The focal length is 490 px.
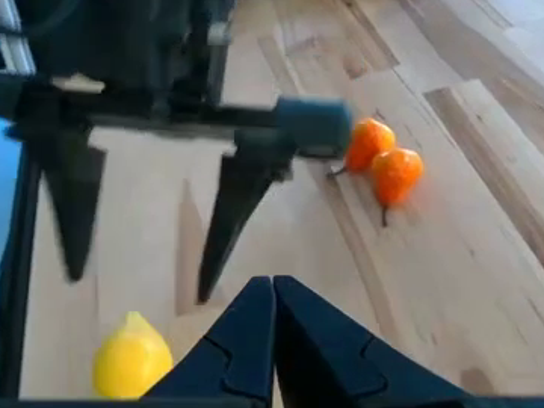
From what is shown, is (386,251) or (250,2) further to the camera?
(250,2)

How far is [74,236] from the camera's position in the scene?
0.769 ft

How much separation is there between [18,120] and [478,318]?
256 millimetres

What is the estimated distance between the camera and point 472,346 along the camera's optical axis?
26.5 centimetres

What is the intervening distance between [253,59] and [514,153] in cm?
23.3

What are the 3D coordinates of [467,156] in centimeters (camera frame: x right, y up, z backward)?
(13.2, 3.2, -34.5)

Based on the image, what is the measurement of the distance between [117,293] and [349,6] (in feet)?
1.138

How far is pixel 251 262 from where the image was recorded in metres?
0.316

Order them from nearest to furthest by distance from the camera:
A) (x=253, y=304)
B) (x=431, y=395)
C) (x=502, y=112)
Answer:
(x=431, y=395), (x=253, y=304), (x=502, y=112)

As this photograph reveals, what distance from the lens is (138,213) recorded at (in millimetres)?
356

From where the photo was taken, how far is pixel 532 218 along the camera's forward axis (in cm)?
30.7

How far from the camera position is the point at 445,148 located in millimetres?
351

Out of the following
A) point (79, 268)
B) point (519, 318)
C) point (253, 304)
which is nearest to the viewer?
point (253, 304)

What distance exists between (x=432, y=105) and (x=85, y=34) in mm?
281

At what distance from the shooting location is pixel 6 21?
443 mm

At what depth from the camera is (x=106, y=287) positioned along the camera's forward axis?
319mm

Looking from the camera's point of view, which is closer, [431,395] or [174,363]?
[431,395]

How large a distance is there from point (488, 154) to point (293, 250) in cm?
14.8

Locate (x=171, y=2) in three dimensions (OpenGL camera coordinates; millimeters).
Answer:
(-34, 69, -164)

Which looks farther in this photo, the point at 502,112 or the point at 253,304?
the point at 502,112

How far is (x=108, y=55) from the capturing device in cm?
17.3

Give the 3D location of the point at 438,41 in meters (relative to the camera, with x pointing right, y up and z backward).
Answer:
(0.140, 0.137, -0.425)

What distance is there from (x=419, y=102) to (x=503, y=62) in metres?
0.077
